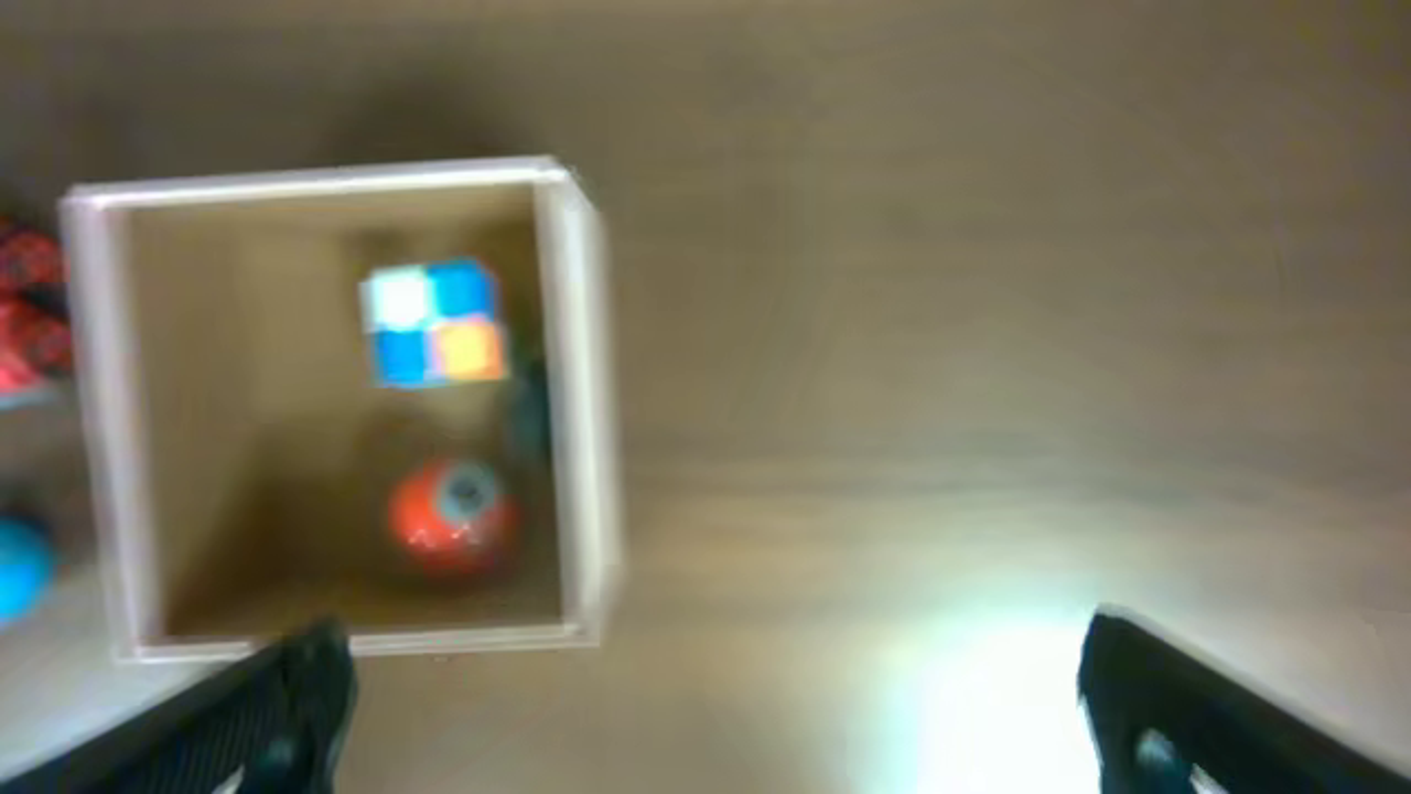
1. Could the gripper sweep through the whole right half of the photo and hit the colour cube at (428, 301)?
no
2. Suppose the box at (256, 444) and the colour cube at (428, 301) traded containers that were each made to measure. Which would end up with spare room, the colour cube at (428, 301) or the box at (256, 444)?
the colour cube
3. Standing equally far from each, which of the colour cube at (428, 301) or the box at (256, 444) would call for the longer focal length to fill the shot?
the colour cube
